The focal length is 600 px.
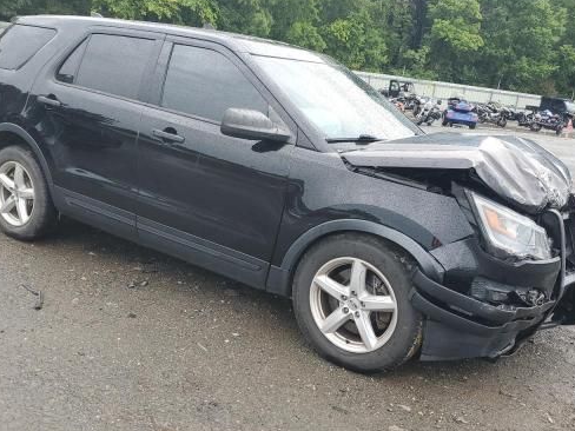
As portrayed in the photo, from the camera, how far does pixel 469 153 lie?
3227 mm

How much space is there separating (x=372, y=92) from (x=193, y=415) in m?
2.89

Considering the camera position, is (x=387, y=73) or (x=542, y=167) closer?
(x=542, y=167)

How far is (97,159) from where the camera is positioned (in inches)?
171

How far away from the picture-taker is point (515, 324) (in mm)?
3244

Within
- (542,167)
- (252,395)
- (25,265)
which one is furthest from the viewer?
(25,265)

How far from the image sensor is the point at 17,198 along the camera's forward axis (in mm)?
4874

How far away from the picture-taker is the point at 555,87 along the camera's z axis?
63.8 metres

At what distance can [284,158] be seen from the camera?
143 inches

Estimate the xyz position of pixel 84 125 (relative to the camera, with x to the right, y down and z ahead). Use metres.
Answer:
(-1.50, -0.66, 4.39)

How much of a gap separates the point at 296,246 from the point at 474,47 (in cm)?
5723

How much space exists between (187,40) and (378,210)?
1.88 metres

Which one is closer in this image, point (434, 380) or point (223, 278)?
point (434, 380)

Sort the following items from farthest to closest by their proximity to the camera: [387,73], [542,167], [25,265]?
[387,73]
[25,265]
[542,167]

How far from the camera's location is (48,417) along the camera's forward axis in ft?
8.98

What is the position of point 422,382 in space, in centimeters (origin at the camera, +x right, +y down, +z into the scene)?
(78, 96, 349)

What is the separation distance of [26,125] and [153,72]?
123cm

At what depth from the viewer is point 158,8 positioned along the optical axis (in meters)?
35.6

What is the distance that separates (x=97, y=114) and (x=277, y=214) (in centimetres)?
166

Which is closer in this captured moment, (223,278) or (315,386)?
(315,386)

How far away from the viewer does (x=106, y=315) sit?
12.5 ft

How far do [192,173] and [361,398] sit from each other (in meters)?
1.75

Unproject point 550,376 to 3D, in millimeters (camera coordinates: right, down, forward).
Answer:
(1641, 1003, 3791)
